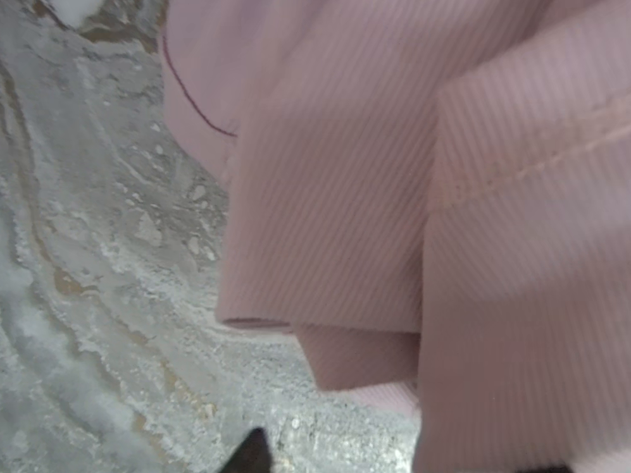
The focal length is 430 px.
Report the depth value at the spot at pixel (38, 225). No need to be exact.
about 6 inches
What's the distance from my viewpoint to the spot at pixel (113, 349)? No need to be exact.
about 7 inches
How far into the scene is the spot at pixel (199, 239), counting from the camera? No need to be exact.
about 6 inches
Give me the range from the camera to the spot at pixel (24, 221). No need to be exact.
about 7 inches
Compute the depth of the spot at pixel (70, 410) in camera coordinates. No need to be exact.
about 7 inches
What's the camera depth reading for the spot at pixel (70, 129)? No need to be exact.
about 6 inches
